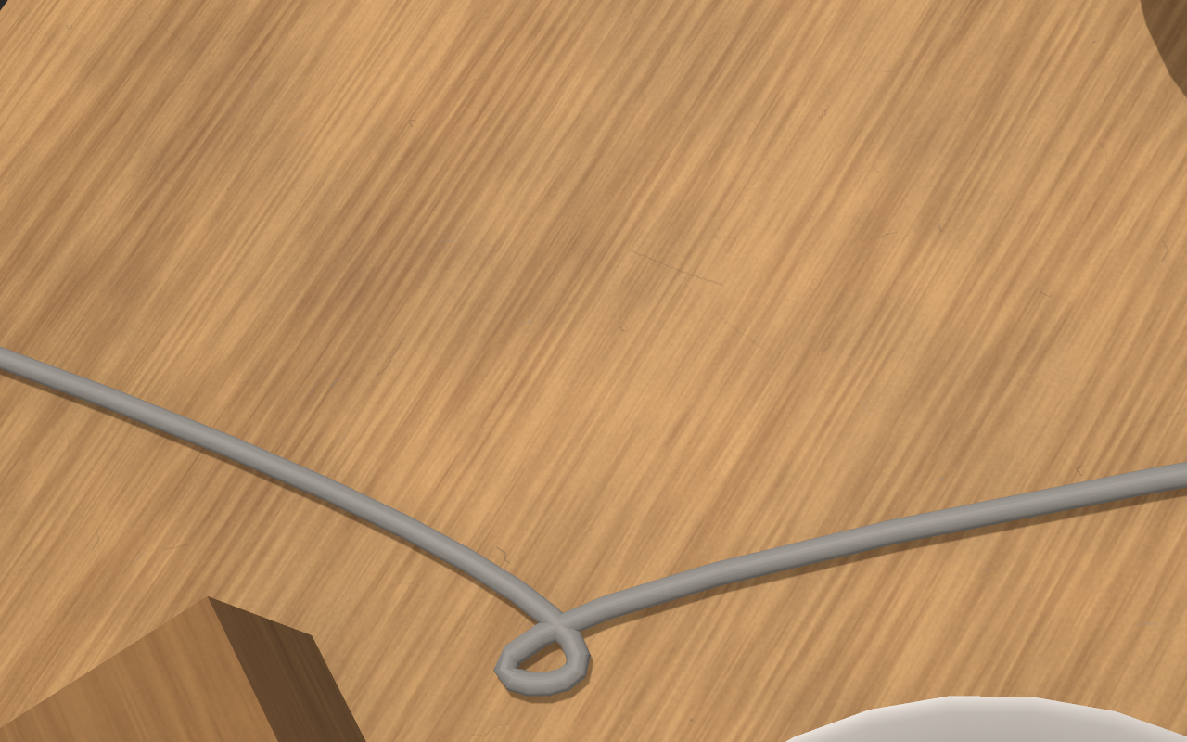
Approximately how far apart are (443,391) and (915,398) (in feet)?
0.330

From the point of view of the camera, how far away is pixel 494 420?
1.065ft

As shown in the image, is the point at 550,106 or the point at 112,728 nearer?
the point at 112,728

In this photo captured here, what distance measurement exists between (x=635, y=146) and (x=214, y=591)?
134 mm

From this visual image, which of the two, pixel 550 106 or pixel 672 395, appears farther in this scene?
pixel 550 106

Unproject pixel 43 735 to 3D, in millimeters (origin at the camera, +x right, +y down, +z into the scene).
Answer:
(-98, 65, 268)

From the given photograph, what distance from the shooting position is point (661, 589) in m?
0.301

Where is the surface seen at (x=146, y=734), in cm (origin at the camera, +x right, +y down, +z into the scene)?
(-7.8, 6.4, 26.5)

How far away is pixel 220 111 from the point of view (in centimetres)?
36.2

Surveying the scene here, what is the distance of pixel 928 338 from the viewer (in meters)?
0.311

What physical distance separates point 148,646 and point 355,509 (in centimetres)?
6.1

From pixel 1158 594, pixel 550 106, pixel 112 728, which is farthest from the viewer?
pixel 550 106

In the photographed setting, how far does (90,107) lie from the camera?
0.370 metres

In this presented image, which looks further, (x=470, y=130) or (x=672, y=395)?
(x=470, y=130)

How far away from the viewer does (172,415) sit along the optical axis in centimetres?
33.5

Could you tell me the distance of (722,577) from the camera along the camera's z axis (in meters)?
0.300

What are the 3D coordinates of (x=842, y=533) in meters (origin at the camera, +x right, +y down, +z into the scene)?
(0.049, 0.032, 0.299)

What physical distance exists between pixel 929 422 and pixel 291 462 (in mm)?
136

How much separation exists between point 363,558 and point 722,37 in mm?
141

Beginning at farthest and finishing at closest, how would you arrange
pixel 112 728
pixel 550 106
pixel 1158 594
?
pixel 550 106
pixel 1158 594
pixel 112 728

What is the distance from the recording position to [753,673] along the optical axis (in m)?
0.298

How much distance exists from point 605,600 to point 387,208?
106 millimetres

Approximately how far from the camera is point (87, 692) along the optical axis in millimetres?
269
